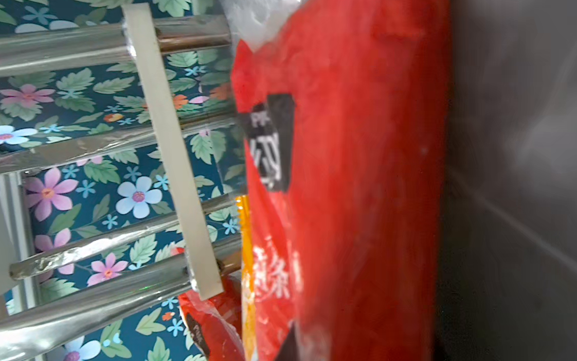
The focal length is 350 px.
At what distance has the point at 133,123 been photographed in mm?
863

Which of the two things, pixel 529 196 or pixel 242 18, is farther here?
pixel 242 18

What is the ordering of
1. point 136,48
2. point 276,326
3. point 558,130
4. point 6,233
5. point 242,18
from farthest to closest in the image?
point 6,233
point 136,48
point 242,18
point 276,326
point 558,130

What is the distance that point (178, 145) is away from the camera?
255mm

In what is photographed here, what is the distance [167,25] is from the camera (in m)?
0.27

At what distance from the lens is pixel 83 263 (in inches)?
33.58

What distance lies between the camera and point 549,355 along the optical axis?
60 mm

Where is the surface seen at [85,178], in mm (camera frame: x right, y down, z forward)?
(-436, -13, 882)

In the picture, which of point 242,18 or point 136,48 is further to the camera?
point 136,48

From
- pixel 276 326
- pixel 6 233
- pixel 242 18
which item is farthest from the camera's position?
pixel 6 233

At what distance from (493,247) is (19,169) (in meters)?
0.76

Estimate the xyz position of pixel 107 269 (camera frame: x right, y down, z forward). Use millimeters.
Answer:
(-367, 167, 856)

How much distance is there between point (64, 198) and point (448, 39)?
0.95m

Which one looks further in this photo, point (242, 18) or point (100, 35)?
point (100, 35)

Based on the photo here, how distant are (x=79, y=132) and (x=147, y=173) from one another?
6.15 inches

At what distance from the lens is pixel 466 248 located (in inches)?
2.91

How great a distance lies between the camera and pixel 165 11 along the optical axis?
0.54 metres

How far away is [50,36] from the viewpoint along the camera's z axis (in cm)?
24.9

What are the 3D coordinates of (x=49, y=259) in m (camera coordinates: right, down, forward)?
(-0.374, 0.112, 0.672)

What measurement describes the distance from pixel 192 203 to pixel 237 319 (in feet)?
0.37

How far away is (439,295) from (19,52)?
276mm

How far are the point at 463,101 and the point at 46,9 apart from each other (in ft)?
1.91

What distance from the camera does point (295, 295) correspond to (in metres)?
0.07
